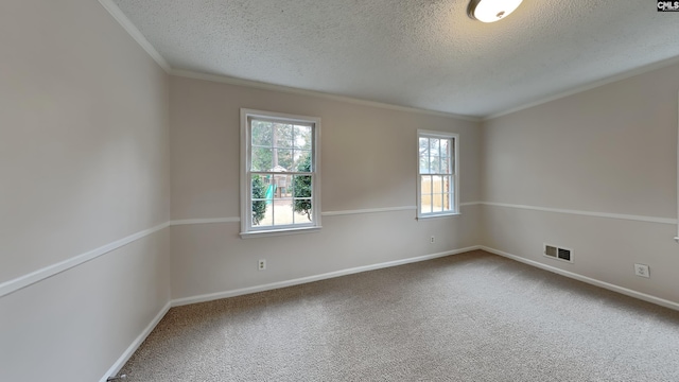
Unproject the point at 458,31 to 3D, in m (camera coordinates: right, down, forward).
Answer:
(0.93, -1.25, 1.80)

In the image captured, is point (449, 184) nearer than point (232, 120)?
No

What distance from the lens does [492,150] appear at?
4078 mm

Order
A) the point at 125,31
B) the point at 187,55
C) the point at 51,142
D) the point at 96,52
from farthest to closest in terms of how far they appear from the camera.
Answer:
the point at 187,55
the point at 125,31
the point at 96,52
the point at 51,142

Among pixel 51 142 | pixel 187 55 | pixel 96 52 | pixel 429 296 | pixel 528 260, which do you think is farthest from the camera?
pixel 528 260

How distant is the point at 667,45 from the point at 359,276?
3727 millimetres

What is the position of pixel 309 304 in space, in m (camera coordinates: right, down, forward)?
(-0.32, 1.21, 2.46)

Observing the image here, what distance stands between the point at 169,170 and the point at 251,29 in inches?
63.6

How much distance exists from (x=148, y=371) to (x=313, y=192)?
2141mm

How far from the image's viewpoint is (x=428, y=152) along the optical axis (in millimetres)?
3906

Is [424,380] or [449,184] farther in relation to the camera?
[449,184]

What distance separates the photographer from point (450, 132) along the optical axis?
4000 mm

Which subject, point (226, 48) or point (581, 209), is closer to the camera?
point (226, 48)

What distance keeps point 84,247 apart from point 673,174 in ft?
15.9

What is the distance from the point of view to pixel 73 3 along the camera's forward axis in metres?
1.24

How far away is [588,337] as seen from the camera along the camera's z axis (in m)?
1.87

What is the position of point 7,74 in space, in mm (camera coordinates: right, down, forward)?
(-1343, -471, 933)

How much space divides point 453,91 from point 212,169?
3.13 m

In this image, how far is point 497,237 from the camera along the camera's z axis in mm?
4020

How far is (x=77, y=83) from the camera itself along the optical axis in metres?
1.28

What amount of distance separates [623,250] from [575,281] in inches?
24.0

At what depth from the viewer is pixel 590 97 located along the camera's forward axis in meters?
2.84

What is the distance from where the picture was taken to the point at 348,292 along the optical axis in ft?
8.91
